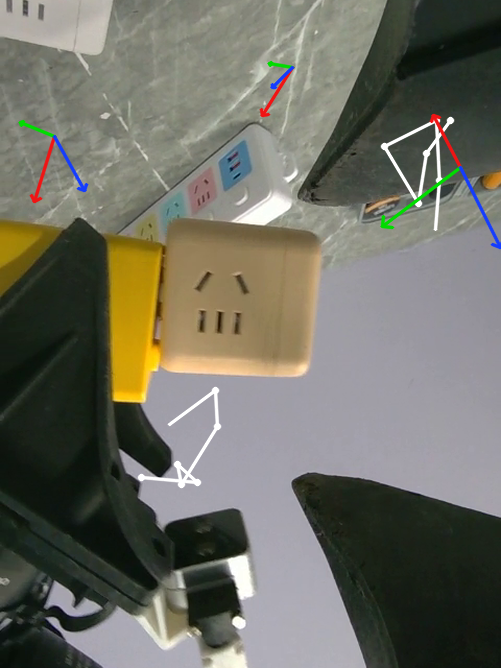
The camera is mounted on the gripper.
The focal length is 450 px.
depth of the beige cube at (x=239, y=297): 6.4 in
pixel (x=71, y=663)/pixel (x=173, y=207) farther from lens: pixel (x=173, y=207)
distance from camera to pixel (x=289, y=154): 16.9 in
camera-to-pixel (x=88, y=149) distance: 14.4 in
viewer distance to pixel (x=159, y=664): 24.2 in
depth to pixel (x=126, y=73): 11.9 in
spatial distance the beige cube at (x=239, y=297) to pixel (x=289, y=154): 12.3 in
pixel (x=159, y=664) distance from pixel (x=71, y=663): 20.1 in
